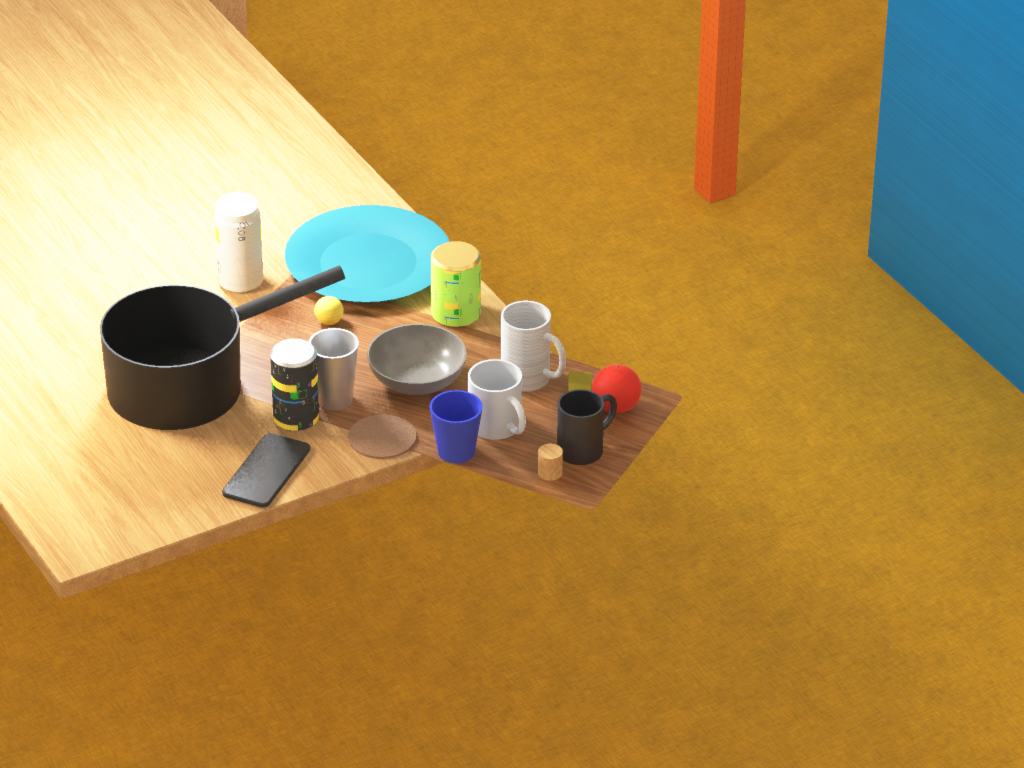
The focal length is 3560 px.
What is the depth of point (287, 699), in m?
5.721
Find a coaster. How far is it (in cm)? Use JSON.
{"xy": [382, 436], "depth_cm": 507.5}
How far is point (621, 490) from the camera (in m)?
6.146
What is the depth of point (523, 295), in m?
6.598
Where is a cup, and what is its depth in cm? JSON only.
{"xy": [456, 424], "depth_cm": 497.8}
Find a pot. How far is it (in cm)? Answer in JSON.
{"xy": [182, 351], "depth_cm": 523.3}
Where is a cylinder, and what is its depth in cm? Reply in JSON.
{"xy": [550, 462], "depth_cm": 498.5}
